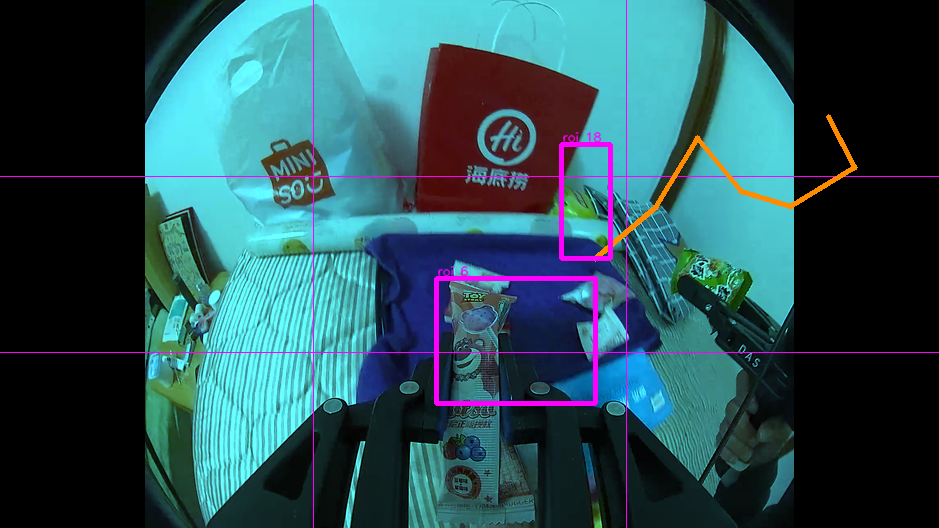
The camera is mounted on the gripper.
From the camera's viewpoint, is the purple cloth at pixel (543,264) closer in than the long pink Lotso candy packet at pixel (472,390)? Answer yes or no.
No
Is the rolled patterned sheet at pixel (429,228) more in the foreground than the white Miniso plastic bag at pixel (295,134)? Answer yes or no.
No
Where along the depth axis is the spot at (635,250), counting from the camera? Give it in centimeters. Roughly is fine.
41 centimeters
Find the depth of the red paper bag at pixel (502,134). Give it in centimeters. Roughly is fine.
30 centimeters
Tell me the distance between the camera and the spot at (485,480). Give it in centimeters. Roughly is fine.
7 centimeters
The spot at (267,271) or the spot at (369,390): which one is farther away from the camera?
The spot at (267,271)
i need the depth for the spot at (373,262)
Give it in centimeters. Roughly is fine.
31 centimeters
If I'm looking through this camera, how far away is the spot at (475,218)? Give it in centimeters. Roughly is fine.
34 centimeters
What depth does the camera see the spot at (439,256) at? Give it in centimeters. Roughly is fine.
32 centimeters
